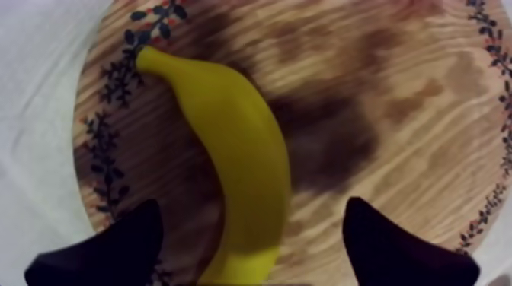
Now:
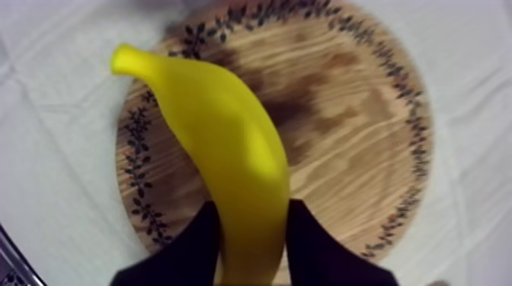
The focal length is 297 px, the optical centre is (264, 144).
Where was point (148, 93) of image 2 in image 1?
[107, 88]
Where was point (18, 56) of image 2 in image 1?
out of view
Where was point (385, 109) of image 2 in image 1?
[476, 82]
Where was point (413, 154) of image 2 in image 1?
[504, 141]
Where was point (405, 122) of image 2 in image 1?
[499, 100]
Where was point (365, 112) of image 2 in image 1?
[451, 87]
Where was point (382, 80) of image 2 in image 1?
[472, 40]
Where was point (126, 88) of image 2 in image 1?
[76, 84]
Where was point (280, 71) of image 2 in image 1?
[328, 29]
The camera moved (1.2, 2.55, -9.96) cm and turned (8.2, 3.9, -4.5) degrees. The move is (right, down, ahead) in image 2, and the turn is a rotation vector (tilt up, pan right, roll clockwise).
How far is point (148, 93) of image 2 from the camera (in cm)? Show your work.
Same point in image 1: (107, 88)
Lens distortion: too large to triangulate
Depth ≈ 22.2 cm
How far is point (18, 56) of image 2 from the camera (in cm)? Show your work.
Same point in image 1: out of view, so can't triangulate
Depth ≈ 19.6 cm
